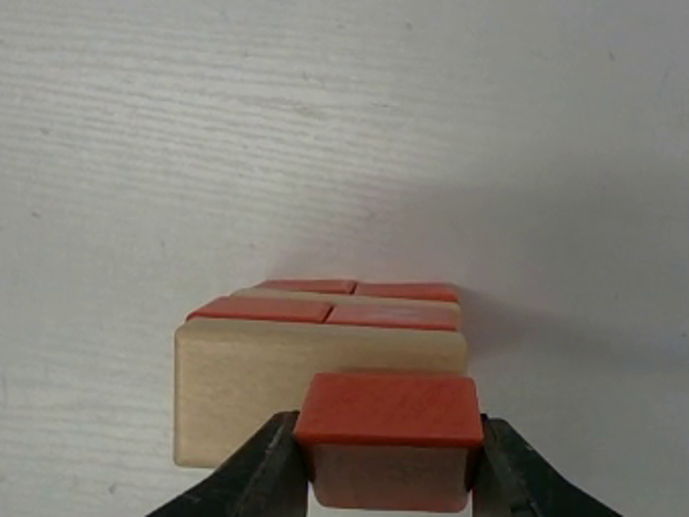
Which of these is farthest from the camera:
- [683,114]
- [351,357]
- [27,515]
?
[27,515]

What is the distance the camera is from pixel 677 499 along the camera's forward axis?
0.240 metres

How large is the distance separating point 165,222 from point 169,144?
0.91 inches

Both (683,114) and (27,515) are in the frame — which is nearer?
(683,114)

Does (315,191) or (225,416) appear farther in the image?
(315,191)

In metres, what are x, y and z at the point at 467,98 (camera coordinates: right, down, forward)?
(0.036, -0.047, 0.236)

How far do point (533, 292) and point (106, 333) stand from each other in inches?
5.24

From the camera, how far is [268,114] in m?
0.242

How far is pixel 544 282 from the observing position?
0.239 m

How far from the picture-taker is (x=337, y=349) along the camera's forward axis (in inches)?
6.19

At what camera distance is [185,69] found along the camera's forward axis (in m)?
0.244

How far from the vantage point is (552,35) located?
0.763 feet

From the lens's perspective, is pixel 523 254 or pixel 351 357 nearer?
pixel 351 357

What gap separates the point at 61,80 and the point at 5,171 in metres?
0.033

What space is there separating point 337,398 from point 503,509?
45 mm

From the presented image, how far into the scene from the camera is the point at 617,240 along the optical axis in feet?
0.772

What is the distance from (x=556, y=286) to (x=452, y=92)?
0.065m

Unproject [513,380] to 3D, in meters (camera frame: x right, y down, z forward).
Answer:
(0.052, 0.038, 0.242)

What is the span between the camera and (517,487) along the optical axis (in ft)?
0.326

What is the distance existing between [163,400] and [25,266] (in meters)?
0.059

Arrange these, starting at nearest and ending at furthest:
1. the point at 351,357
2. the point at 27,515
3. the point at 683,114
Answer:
1. the point at 351,357
2. the point at 683,114
3. the point at 27,515

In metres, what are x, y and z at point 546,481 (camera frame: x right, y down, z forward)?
(0.027, 0.029, 0.102)

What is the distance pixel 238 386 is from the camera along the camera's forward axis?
159 millimetres
